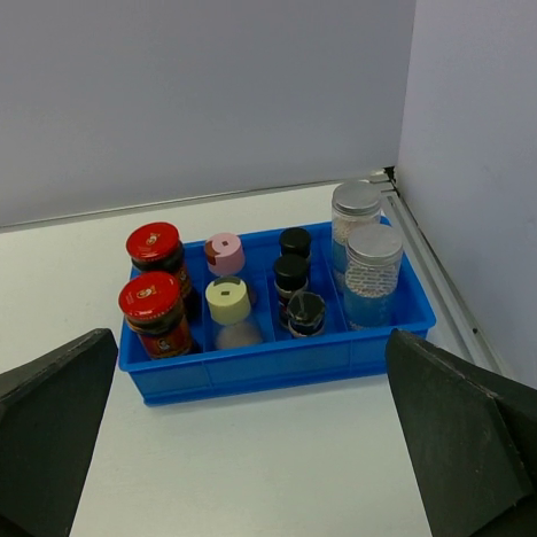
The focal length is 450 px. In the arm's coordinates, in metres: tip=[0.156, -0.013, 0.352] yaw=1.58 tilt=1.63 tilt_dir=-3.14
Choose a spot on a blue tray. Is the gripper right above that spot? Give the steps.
Blue tray: at (280, 362)
Where the gripper would land: below the picture
Error right in the picture ≈ -0.004 m
Error up in the picture ≈ 0.188 m
Picture right, in the arm's axes = (cos(yaw), sin(yaw)) = (cos(1.58), sin(1.58)) = (-0.009, 1.000)
Picture up, in the arm's axes = (-sin(yaw), cos(yaw)) = (-1.000, -0.009)
Move = error right · picture right + error up · picture up = -0.004 · (-0.009, 1.000) + 0.188 · (-1.000, -0.009) = (-0.188, -0.006) m
New position = tip + move = (0.156, -0.013) + (-0.188, -0.006) = (-0.032, -0.019) m
Distance to move = √((-0.188)² + (-0.006)²) = 0.188 m
Lined up (within 0.02 m)? 0.188 ≥ 0.02, so no
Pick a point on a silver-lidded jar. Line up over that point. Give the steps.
Silver-lidded jar: at (357, 200)
Where the gripper would land: below the picture
Error right in the picture ≈ 0.098 m
Error up in the picture ≈ 0.336 m
Picture right, in the arm's axes = (cos(yaw), sin(yaw)) = (cos(1.58), sin(1.58)) = (-0.009, 1.000)
Picture up, in the arm's axes = (-sin(yaw), cos(yaw)) = (-1.000, -0.009)
Move = error right · picture right + error up · picture up = 0.098 · (-0.009, 1.000) + 0.336 · (-1.000, -0.009) = (-0.337, 0.095) m
New position = tip + move = (0.156, -0.013) + (-0.337, 0.095) = (-0.181, 0.082) m
Distance to move = √((-0.337)² + 0.095²) = 0.350 m
Lined up before the move (within 0.02 m)? 0.350 ≥ 0.02, so no
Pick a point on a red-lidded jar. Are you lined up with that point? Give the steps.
Red-lidded jar: at (150, 303)
Where the gripper would land: below the picture
Error right in the picture ≈ -0.130 m
Error up in the picture ≈ 0.214 m
Picture right, in the arm's axes = (cos(yaw), sin(yaw)) = (cos(1.58), sin(1.58)) = (-0.009, 1.000)
Picture up, in the arm's axes = (-sin(yaw), cos(yaw)) = (-1.000, -0.009)
Move = error right · picture right + error up · picture up = -0.130 · (-0.009, 1.000) + 0.214 · (-1.000, -0.009) = (-0.213, -0.132) m
New position = tip + move = (0.156, -0.013) + (-0.213, -0.132) = (-0.057, -0.145) m
Distance to move = √((-0.213)² + (-0.132)²) = 0.251 m
Lined up (within 0.02 m)? 0.251 ≥ 0.02, so no
